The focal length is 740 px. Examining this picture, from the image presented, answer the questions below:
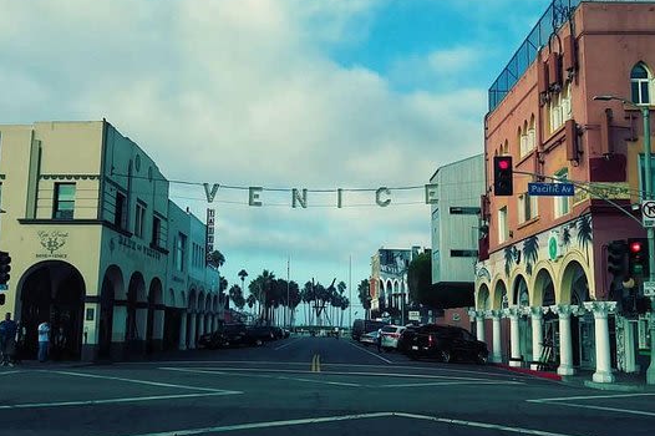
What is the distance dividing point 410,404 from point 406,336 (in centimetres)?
2167

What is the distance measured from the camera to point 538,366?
1245 inches

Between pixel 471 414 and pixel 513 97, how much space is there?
24996 mm

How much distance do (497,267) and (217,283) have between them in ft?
101

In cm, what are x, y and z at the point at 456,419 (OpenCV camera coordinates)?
(231, 361, 1332)

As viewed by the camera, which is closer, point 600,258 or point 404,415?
point 404,415

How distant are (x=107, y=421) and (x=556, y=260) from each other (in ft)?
72.2

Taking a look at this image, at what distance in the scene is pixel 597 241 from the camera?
2658 centimetres

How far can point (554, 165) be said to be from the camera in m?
30.5

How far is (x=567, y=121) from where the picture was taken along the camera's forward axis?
27.9 meters

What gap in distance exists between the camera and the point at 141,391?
1708cm

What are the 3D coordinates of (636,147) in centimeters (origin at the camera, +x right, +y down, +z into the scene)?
(1119, -254, 2717)

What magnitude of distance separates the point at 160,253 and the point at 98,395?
26.5 meters

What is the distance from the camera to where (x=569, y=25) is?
2880cm

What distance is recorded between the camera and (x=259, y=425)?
1201 centimetres

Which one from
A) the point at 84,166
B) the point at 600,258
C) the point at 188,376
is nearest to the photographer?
the point at 188,376

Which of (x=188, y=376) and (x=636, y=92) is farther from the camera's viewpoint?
(x=636, y=92)

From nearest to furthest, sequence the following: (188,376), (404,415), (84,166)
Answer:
(404,415) < (188,376) < (84,166)

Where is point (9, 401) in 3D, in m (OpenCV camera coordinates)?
(-6.29, 3.63, 14.35)

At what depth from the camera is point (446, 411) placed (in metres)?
14.4

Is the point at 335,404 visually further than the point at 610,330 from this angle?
No

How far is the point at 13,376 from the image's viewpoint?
20.9 meters

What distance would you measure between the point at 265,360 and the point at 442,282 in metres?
24.7
